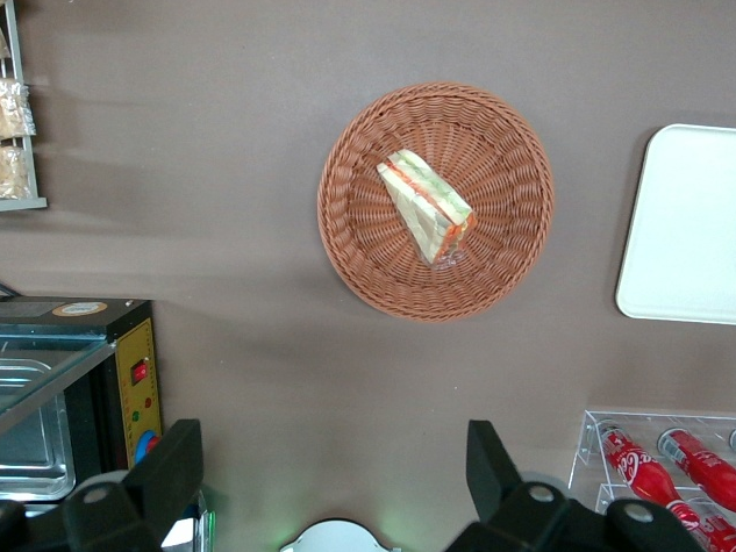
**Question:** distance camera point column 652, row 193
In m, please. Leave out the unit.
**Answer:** 0.604

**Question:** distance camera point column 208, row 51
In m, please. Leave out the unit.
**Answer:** 0.567

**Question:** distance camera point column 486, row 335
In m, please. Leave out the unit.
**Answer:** 0.650

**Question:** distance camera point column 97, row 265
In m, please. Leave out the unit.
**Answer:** 0.624

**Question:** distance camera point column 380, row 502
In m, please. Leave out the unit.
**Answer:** 0.709

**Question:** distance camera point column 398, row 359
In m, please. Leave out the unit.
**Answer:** 0.657

